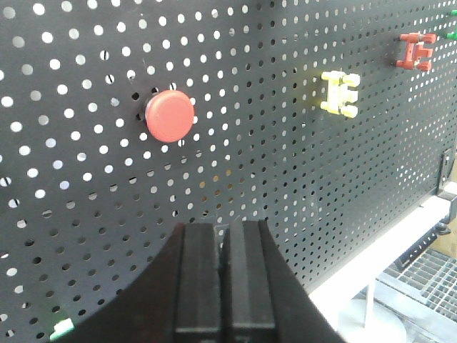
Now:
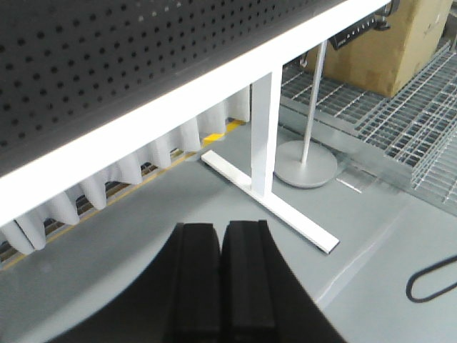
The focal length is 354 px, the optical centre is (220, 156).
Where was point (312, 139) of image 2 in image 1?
[374, 300]
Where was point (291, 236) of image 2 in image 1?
out of view
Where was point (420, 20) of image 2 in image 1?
out of view
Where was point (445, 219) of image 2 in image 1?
out of view
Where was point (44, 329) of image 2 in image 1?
out of view
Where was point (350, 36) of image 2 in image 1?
[414, 254]
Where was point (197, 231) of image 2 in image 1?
on the gripper
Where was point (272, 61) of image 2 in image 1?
[341, 299]
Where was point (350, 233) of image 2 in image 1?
out of view
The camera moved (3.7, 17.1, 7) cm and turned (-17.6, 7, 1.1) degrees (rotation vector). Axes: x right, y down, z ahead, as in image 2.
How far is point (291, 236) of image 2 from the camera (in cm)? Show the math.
In image 1: out of view, so can't triangulate
Depth by eye ≈ 126.3 cm
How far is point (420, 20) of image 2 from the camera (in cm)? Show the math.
In image 1: out of view, so can't triangulate
Depth by eye ≈ 131.6 cm
